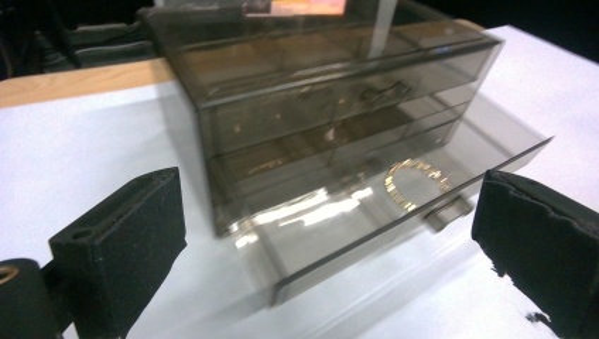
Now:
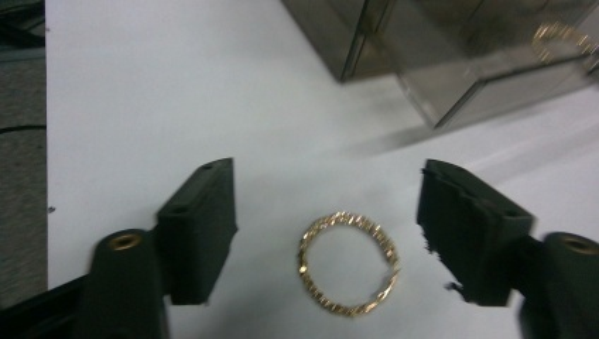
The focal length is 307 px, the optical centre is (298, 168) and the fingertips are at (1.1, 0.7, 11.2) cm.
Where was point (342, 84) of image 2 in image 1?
[220, 237]
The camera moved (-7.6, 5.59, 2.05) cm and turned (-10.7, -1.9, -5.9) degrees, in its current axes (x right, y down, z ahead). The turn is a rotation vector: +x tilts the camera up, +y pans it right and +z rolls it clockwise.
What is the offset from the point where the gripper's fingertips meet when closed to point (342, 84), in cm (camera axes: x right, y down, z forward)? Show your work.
Same point in image 1: (220, 237)
Lens distortion: small
Without the rotation = (220, 237) rotated by (10.7, 1.9, 5.9) degrees = (229, 171)
Shift in x = 229 - 342 = -113 px
Pixels from centre = 229 - 298 = -69 px
Depth = (focal length * move right - pixels from centre * move ahead) / shift = (307 * (-7.6) - (-69) * 2.05) / (-113) = (-2333.2 - (-141.45)) / (-113) = -2191.75 / (-113) = 19.4 cm
Right of the camera = (x - centre x) * depth / focal length = (342 - 298) * 19.4 / 307 = 2.8 cm
Down from the camera = (y - centre y) * depth / focal length = (84 - 168) * 19.4 / 307 = -5.3 cm
Offset = (right, down, depth) - fingertips = (2.8, -5.3, 19.4) - (1.1, 0.7, 11.2) = (1.7, -6.0, 8.2) cm
Would closing now pinch that exact spot? no
